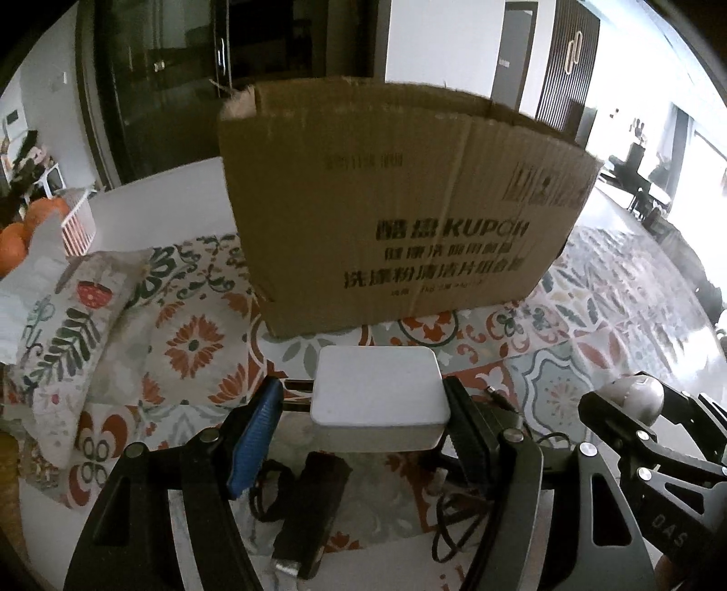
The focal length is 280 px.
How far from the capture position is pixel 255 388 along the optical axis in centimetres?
16.9

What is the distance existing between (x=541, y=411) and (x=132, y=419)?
29.8 cm

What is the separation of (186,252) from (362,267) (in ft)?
0.702

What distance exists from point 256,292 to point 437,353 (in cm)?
12.8

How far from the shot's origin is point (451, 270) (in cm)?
16.9

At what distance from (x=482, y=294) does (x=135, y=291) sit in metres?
0.322

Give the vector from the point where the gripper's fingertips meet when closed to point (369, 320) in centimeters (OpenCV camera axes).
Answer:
(0.6, -2.7, 6.6)

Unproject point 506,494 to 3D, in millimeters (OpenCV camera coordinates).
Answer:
(35, 44, 49)

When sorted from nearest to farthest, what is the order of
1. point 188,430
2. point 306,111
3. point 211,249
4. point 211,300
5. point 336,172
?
point 306,111, point 336,172, point 188,430, point 211,300, point 211,249

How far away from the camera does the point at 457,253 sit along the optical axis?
15.7 cm

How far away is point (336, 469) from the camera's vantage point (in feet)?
0.391

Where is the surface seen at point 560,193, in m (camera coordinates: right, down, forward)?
(0.122, -0.070, 0.128)

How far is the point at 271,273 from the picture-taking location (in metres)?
0.140

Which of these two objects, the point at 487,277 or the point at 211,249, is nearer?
the point at 487,277

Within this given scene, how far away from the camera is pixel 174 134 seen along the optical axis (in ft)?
1.380

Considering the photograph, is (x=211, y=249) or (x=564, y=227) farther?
(x=211, y=249)

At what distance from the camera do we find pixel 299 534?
3.77 inches

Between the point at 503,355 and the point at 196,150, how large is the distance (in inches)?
25.40

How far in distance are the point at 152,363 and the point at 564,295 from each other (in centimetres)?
38.8

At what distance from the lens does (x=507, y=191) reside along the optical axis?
0.121 m

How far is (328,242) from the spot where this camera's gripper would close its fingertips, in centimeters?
6.9

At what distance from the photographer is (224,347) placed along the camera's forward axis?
7.31 inches

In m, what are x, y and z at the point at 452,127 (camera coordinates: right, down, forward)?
(0.037, -0.074, 0.092)

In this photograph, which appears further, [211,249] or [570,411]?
[211,249]

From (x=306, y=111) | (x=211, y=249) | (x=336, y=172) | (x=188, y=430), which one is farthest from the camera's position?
(x=211, y=249)

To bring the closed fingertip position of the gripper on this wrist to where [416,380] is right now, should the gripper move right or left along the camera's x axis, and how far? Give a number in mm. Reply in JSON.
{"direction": "right", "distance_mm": 23}

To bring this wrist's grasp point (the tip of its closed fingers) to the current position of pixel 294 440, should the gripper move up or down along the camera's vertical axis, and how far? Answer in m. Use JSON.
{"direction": "down", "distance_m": 0.043}
